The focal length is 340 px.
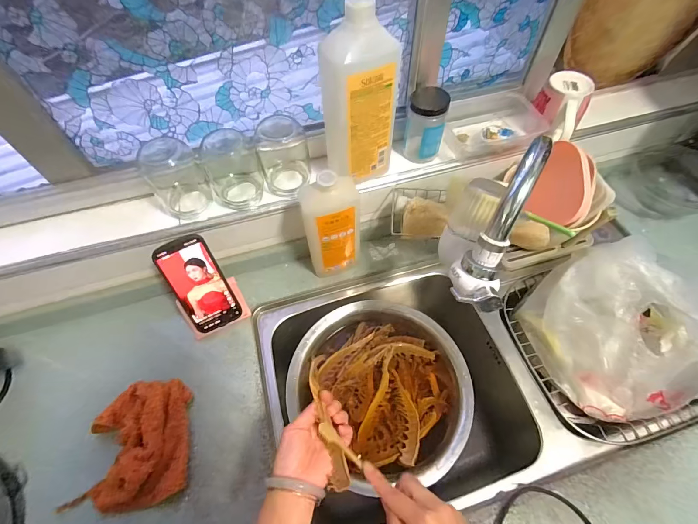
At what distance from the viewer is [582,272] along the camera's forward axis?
55.4 cm

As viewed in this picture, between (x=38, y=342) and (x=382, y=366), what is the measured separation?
0.585m

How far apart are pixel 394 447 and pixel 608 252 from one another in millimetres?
454

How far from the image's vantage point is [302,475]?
1.209 feet

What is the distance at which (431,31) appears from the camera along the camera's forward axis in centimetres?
49.9

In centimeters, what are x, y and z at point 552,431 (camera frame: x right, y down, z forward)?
(30.9, 25.7, 51.6)

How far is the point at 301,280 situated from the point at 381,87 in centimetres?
35.3

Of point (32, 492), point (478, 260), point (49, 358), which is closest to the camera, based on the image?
point (478, 260)

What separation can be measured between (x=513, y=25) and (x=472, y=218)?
1.245ft

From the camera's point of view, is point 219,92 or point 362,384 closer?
point 219,92

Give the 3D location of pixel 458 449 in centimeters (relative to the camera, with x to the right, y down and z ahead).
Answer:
(16.6, 28.3, 51.3)

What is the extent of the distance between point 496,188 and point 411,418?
0.393 meters

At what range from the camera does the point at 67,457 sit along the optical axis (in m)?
0.503

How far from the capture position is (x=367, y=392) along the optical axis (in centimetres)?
59.8

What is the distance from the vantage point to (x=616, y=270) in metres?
0.517

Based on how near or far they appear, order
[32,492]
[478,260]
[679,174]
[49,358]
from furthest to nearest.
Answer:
[679,174], [49,358], [32,492], [478,260]

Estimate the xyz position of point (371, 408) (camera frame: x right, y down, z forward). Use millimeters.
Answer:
(39, 251, 585)

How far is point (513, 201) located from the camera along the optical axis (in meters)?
0.349

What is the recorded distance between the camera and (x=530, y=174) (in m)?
0.350

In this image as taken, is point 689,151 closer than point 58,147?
No

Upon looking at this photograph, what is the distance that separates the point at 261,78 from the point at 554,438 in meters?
0.689

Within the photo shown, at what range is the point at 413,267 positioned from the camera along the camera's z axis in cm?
66.8

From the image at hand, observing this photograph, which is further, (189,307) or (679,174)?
(679,174)
